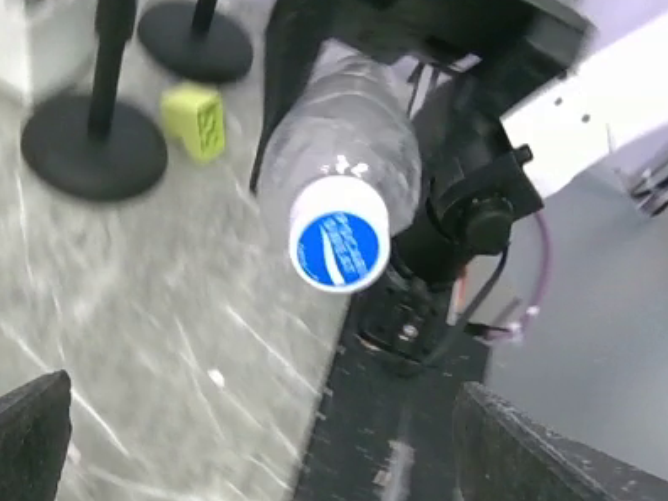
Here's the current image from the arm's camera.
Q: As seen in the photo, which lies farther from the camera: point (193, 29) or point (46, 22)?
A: Point (193, 29), I'd say.
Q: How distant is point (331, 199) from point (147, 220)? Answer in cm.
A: I get 33.2 centimeters.
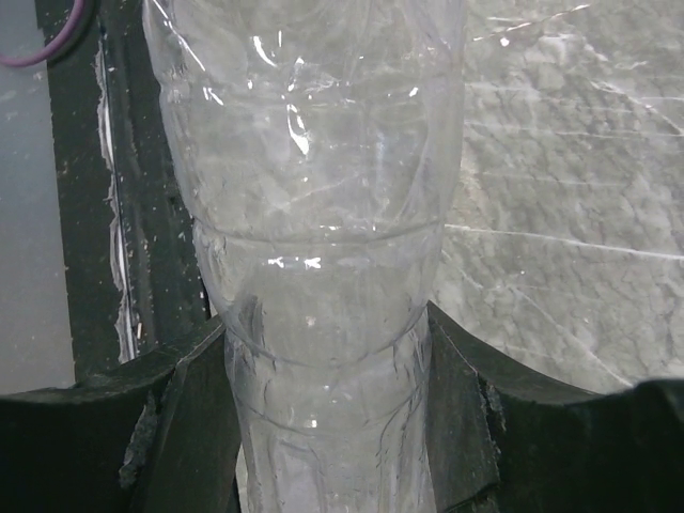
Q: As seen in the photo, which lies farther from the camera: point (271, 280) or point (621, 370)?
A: Point (621, 370), I'd say.
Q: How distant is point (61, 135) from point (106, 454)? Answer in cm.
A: I get 39.0 centimeters.
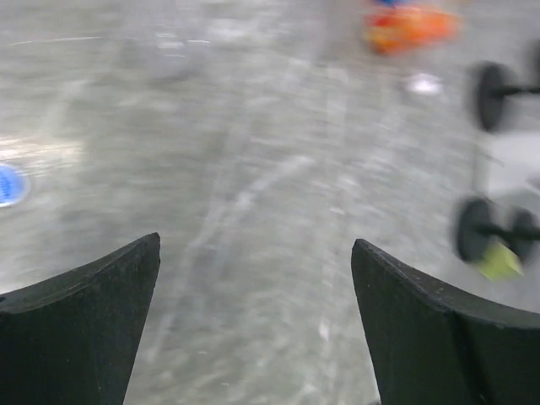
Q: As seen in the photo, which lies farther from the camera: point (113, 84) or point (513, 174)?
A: Point (513, 174), I'd say.
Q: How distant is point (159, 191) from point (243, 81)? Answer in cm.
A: I get 13.3 centimeters.
